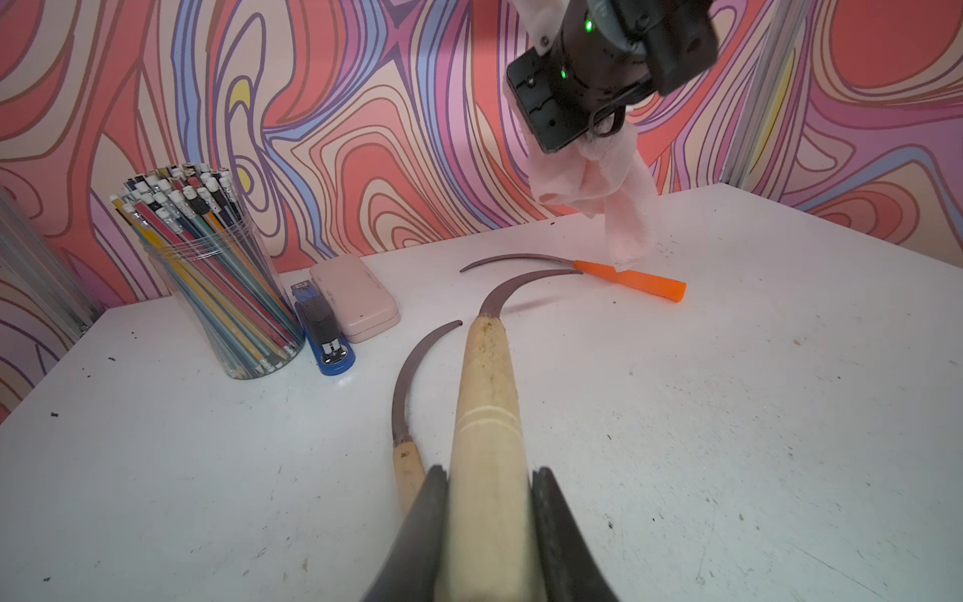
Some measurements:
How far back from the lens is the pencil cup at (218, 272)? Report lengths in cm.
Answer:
30.1 cm
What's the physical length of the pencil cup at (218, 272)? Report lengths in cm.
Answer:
14.5 cm
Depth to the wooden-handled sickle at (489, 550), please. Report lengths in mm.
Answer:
67 mm
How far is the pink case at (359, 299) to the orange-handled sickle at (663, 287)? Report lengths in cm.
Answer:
37.4 cm
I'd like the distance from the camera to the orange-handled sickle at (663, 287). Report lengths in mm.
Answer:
418 mm
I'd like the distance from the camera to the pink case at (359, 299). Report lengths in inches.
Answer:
16.0 in
